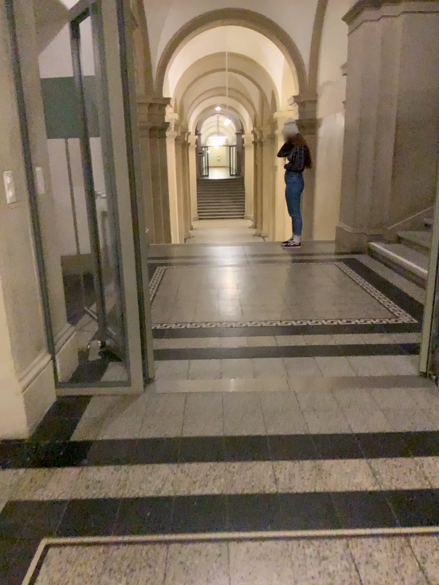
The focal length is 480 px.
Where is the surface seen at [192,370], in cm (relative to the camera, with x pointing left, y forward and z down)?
(16, 296, 52)

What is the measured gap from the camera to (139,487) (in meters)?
1.91

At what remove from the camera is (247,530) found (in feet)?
5.53

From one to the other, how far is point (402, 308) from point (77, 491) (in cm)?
308

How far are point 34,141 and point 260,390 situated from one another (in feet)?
5.84

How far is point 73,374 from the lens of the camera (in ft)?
9.53

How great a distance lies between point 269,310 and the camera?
407 centimetres

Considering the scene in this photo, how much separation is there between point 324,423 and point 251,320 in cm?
158

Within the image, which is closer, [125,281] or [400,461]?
[400,461]

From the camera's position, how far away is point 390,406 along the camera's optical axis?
97.5 inches

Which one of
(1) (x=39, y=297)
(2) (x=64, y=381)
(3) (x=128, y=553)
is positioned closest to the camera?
(3) (x=128, y=553)

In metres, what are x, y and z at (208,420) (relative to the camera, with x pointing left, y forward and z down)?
(0.05, 2.39, 0.67)

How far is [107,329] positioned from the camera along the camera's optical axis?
3482 mm

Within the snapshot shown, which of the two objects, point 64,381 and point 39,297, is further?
point 64,381

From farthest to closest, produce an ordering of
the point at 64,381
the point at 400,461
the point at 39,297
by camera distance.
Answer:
the point at 64,381
the point at 39,297
the point at 400,461

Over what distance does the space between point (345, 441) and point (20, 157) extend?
1979 mm

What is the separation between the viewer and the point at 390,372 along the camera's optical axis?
9.50ft

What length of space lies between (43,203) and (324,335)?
210 centimetres

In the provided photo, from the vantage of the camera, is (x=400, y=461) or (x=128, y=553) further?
(x=400, y=461)

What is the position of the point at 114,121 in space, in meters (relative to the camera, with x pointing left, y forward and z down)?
(0.50, 2.34, -0.80)

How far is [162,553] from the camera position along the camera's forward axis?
1.59m

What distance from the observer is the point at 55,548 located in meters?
1.61

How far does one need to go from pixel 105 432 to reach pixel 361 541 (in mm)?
1236
